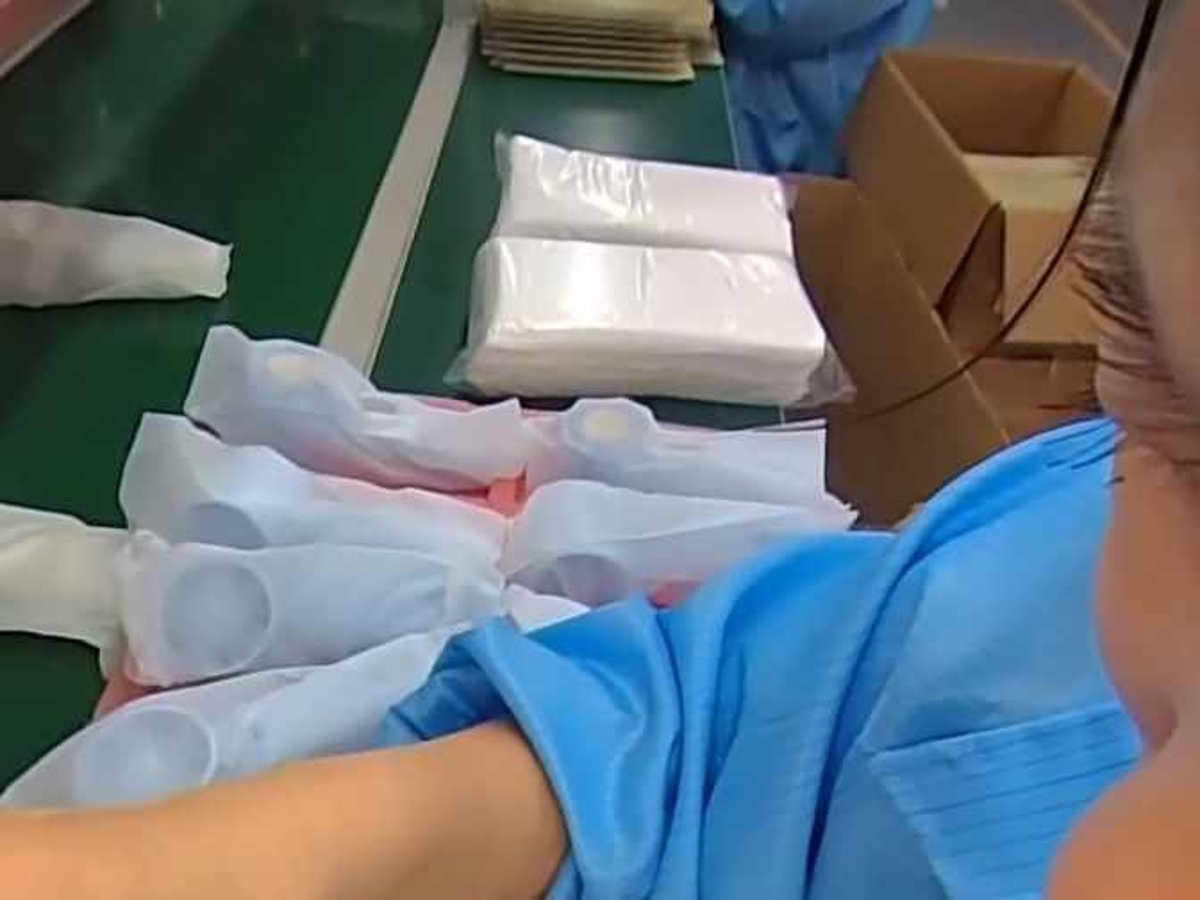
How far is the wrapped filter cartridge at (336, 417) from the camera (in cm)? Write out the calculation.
Edges: (194, 374), (524, 467)
Actual size: about 20.0 cm
Size in pixels = sqrt((524 - 194)^2 + (467 - 374)^2) = 343 px
Focal length: about 1030 px
Depth = focal length * actual size / size in pixels = 1030 * 20.0 / 343 = 60.1 cm
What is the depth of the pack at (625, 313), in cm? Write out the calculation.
Edges: (446, 374), (852, 388)
Actual size: about 29.3 cm
Size in pixels = sqrt((852 - 446)^2 + (388 - 374)^2) = 406 px
Depth = focal length * actual size / size in pixels = 1030 * 29.3 / 406 = 74.3 cm
